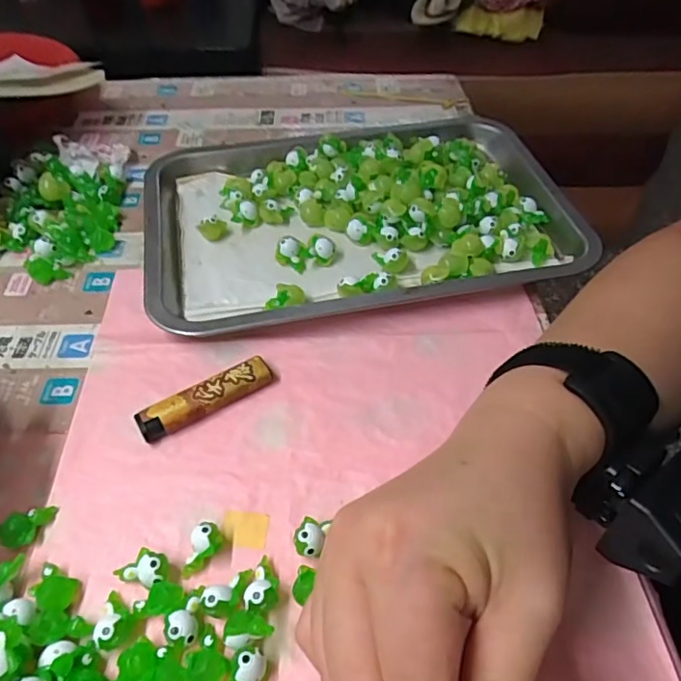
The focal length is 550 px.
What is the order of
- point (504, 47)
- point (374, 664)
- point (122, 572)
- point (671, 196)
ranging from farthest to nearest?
1. point (671, 196)
2. point (504, 47)
3. point (122, 572)
4. point (374, 664)

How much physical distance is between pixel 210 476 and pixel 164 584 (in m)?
0.063

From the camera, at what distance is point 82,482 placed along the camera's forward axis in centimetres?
28.9

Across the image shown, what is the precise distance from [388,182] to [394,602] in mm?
330

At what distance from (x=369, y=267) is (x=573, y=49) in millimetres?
801

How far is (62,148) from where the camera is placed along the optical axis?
0.483 metres

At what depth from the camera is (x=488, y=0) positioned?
2.978ft

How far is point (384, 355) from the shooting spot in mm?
348

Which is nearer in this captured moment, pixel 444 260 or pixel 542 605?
pixel 542 605

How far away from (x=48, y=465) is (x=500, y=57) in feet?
3.121

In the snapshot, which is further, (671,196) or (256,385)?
(671,196)

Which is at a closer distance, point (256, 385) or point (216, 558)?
point (216, 558)

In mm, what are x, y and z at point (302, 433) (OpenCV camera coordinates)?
(-22, 53, 312)

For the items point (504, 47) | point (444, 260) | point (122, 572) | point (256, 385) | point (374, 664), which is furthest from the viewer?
point (504, 47)

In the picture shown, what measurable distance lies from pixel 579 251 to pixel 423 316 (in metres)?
0.122

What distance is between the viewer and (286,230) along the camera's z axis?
0.429m

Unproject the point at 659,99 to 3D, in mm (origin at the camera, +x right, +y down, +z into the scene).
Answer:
(589, -442, 1041)

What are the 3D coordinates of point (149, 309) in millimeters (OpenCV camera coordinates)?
(-118, -19, 345)

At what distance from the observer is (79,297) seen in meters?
0.383

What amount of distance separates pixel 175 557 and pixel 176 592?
0.076 feet

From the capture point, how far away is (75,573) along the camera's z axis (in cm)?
25.9

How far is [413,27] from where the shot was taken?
935 millimetres

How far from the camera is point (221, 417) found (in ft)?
1.045
